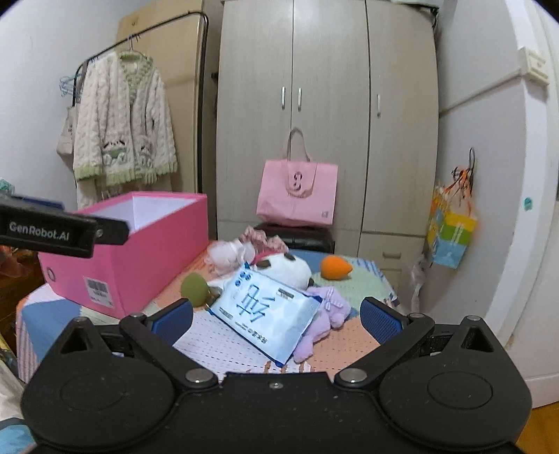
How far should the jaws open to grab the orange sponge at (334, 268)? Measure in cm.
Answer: 5.4 cm
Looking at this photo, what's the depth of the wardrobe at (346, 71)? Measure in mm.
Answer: 959 mm
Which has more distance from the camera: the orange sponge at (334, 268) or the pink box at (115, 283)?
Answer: The orange sponge
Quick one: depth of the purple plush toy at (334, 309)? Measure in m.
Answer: 0.307 m
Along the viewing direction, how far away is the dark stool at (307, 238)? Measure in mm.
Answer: 1029 mm
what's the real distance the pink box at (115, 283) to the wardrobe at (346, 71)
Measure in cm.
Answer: 118.0 cm
